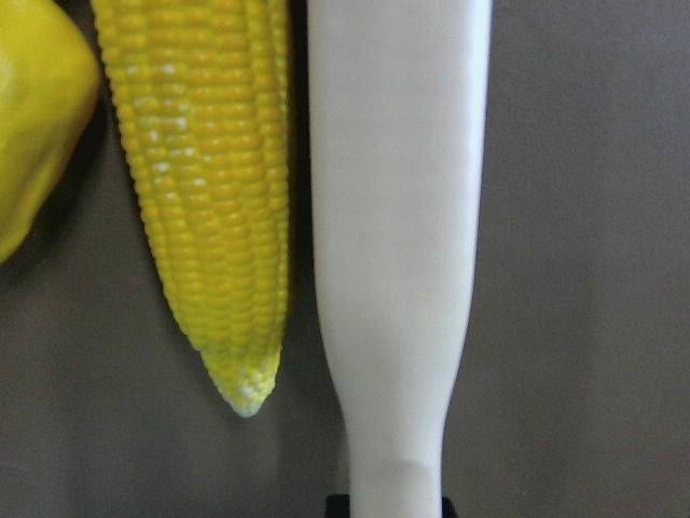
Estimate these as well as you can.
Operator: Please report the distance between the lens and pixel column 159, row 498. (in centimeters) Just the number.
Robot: 21.3
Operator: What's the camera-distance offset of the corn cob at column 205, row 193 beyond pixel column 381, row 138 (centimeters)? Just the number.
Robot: 2.5
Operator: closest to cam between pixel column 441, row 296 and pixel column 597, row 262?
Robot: pixel column 441, row 296
